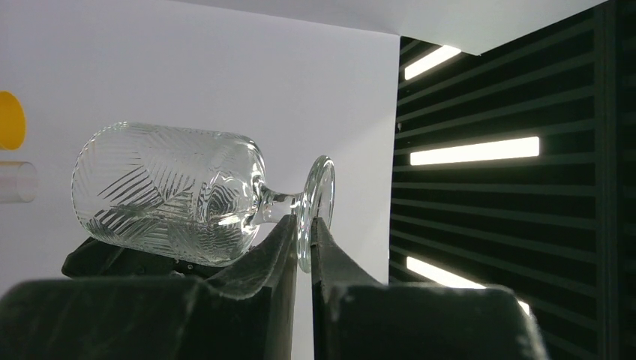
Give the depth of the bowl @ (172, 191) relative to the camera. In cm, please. The bowl @ (172, 191) sits about 14.1 cm away.
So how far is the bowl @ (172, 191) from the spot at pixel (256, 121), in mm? The distance is about 660 mm.
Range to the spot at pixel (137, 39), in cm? Its depth is about 69.4 cm.
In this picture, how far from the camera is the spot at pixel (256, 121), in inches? About 30.6 in from the camera.
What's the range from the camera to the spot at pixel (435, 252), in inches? The spot at pixel (435, 252) sits about 105.5 in away.
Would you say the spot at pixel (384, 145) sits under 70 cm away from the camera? No.
